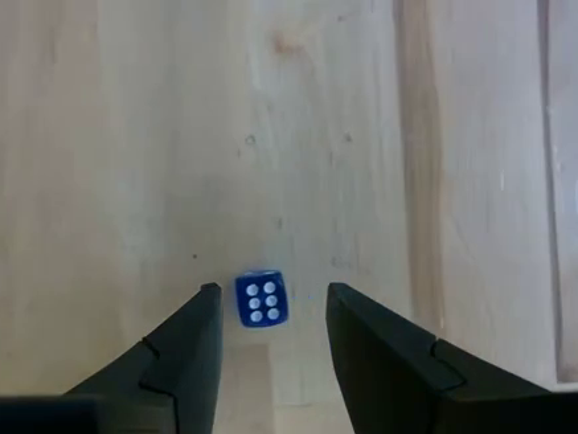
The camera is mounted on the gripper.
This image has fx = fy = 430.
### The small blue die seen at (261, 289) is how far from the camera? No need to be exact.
12 cm

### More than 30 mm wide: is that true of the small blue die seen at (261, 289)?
Nope

